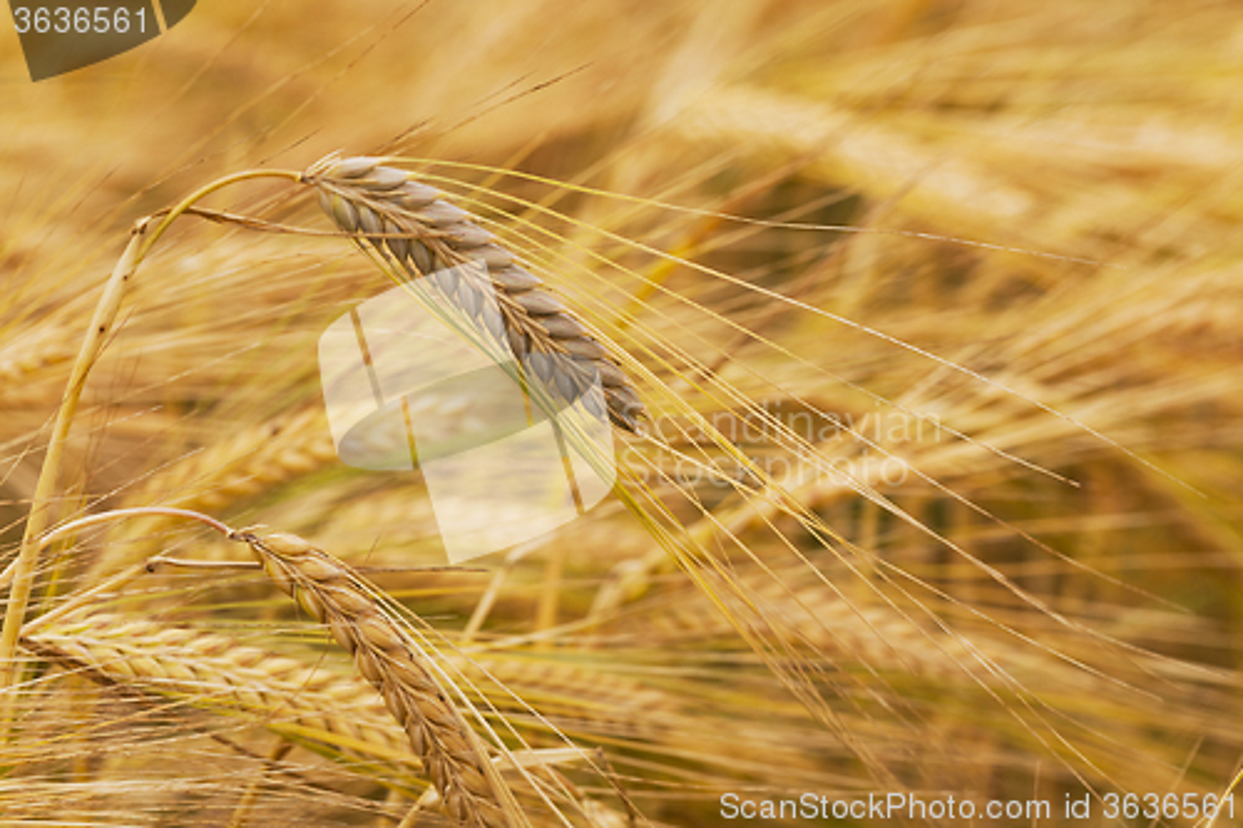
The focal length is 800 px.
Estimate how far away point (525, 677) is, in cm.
20.5
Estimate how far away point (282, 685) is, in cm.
16.6
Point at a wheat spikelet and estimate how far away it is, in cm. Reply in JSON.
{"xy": [227, 677], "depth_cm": 16.1}
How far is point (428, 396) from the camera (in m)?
0.208
